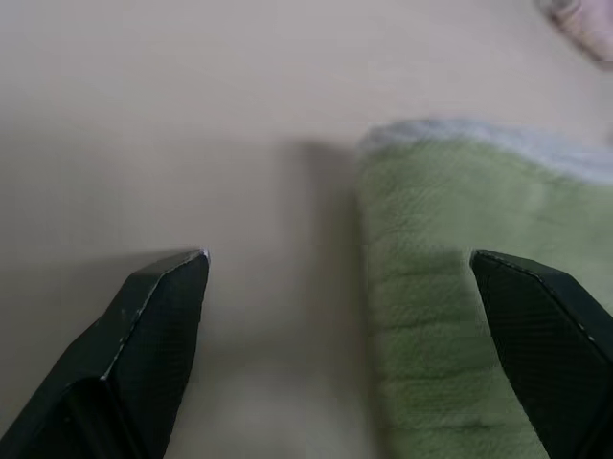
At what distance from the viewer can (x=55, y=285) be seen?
0.264 feet

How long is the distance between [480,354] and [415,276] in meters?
0.02

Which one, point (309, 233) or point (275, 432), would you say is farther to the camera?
point (309, 233)

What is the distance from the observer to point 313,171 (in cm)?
13.0

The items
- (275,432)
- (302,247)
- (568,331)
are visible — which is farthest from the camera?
(302,247)

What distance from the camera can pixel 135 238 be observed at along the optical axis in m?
0.09

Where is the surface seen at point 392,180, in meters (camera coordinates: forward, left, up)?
(0.103, -0.023, 0.014)

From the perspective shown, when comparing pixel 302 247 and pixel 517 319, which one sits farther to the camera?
pixel 302 247

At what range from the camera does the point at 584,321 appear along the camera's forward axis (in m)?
0.06

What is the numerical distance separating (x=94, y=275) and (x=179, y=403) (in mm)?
34

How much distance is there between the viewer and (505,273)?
0.08 metres

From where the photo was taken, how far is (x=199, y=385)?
0.275 feet

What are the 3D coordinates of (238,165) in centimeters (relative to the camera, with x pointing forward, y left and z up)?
(11.8, 2.1, 2.0)

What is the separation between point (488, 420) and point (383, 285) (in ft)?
0.13

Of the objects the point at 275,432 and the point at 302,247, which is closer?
the point at 275,432

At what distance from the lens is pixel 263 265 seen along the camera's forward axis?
0.341 feet

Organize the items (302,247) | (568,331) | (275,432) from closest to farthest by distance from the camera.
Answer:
(568,331)
(275,432)
(302,247)

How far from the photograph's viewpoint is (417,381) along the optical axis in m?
0.09

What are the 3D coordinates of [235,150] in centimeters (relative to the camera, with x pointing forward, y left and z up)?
(12.1, 2.3, 2.6)

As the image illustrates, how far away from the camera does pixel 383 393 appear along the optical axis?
9.2cm

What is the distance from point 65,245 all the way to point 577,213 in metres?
0.17

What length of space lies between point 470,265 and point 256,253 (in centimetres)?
5.8

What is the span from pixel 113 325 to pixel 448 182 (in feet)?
0.29
